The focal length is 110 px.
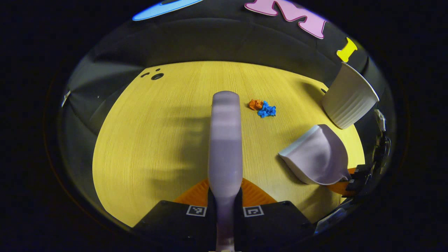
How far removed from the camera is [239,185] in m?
0.100

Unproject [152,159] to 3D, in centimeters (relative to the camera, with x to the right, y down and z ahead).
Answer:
(-14.1, 7.1, 18.1)

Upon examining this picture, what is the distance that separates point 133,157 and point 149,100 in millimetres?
190

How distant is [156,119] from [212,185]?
0.719ft

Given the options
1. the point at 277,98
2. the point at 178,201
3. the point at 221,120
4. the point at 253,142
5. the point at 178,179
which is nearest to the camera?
the point at 178,201

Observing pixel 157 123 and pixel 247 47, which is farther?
pixel 247 47

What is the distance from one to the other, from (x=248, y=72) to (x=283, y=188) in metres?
0.432

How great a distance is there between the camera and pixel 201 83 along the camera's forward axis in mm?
316

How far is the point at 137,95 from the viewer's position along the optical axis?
0.278 meters

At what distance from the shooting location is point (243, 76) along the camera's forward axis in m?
0.357

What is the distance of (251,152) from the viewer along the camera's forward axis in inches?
8.28

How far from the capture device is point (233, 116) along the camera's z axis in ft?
0.415

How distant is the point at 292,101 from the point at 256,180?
0.295 metres

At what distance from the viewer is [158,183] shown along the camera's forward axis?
157 mm

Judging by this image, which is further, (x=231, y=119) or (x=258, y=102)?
(x=258, y=102)

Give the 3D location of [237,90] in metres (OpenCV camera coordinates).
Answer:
(0.038, -0.124, 0.308)

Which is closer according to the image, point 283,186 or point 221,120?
point 221,120

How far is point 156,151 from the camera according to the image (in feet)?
0.628

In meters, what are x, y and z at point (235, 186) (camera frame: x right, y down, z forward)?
(0.011, 0.066, 0.096)

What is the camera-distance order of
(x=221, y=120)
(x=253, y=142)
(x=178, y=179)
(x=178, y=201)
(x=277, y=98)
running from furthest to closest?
(x=277, y=98) → (x=253, y=142) → (x=178, y=179) → (x=221, y=120) → (x=178, y=201)

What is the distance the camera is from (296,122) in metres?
0.263

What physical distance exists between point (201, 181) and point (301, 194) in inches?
8.59

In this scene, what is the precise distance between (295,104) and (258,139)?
20.9cm
